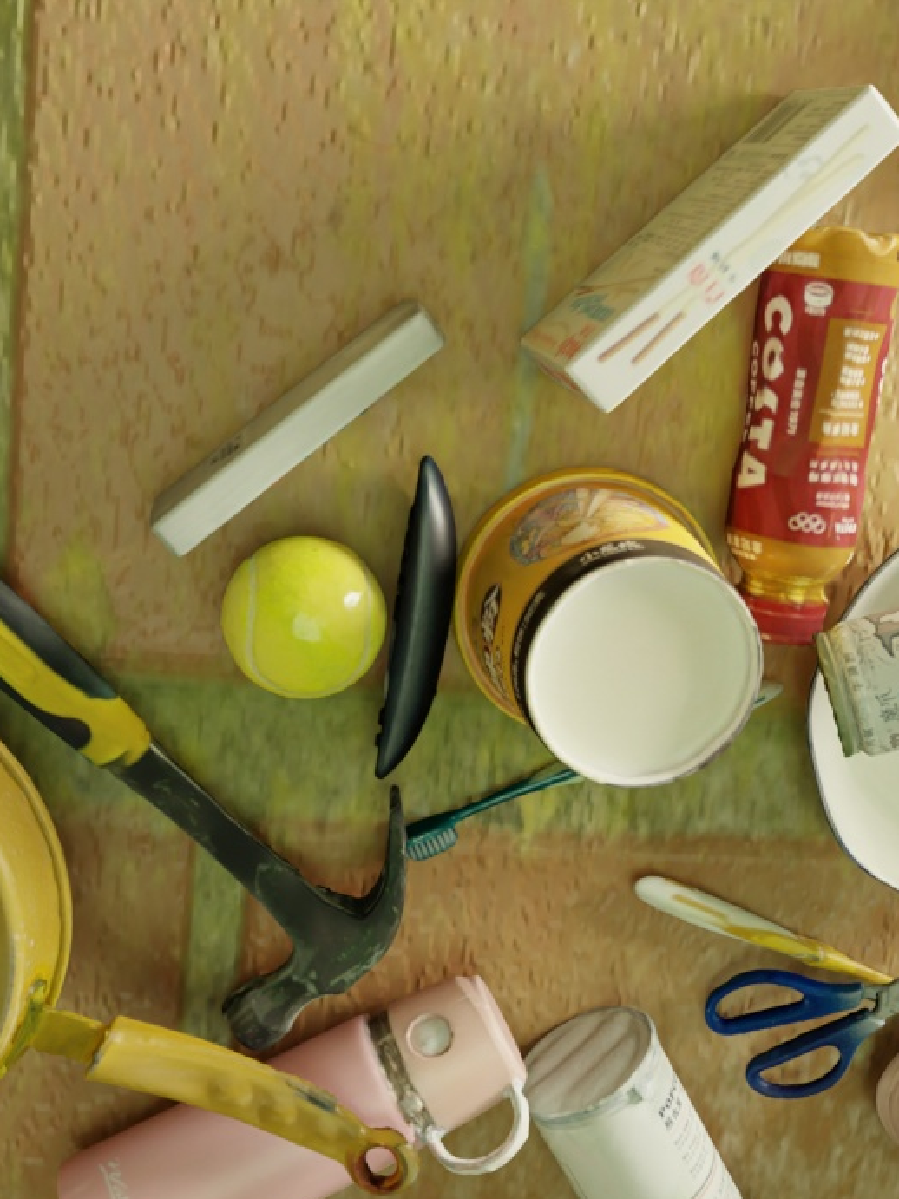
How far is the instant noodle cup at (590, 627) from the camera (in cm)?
64.7
